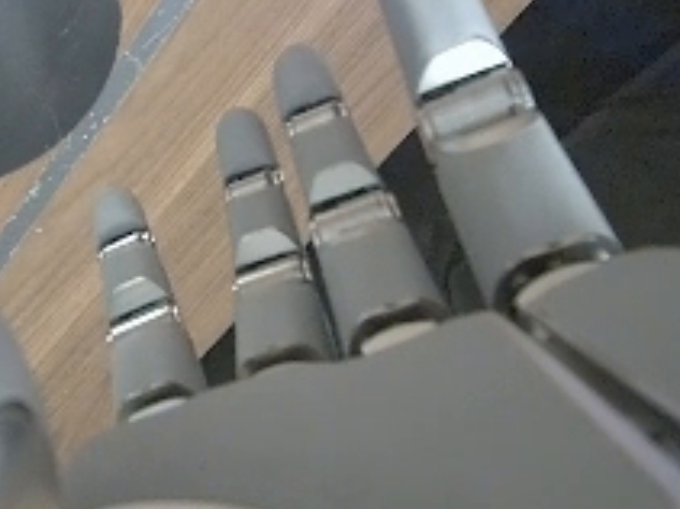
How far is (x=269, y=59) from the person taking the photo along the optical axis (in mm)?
398

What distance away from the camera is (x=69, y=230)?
1.275 feet

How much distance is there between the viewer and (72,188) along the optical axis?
0.370 m

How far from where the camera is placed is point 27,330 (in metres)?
0.419

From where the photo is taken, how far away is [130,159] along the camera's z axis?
383 millimetres

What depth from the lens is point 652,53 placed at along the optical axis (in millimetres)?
528

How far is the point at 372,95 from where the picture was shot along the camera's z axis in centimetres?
47.0

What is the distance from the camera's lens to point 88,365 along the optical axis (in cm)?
48.1
